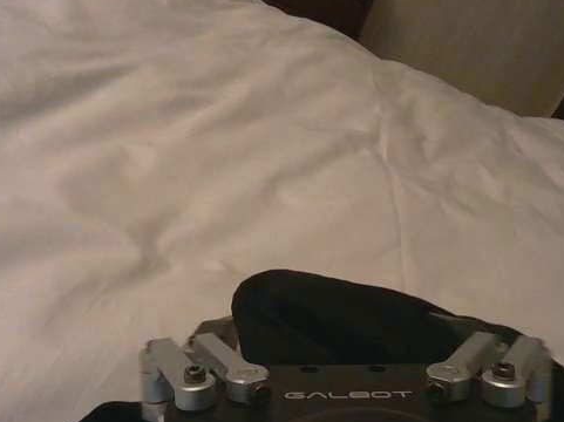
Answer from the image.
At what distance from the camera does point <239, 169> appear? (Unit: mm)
Approximately 399 millimeters.
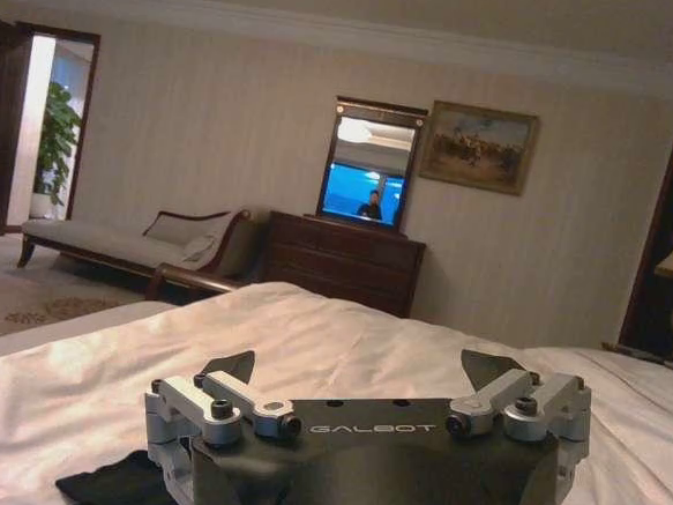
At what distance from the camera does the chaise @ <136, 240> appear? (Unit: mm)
Approximately 3573 millimeters.
